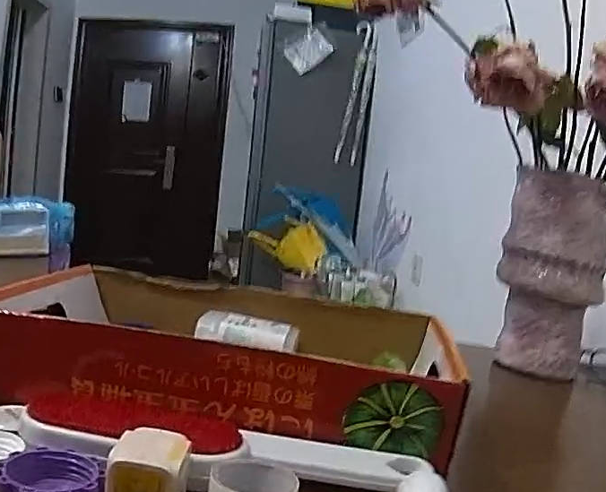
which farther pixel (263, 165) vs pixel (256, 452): pixel (263, 165)
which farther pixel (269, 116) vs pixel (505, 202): pixel (269, 116)
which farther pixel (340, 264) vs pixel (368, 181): pixel (368, 181)
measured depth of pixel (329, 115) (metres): 3.28
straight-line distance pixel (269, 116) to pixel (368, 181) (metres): 0.58
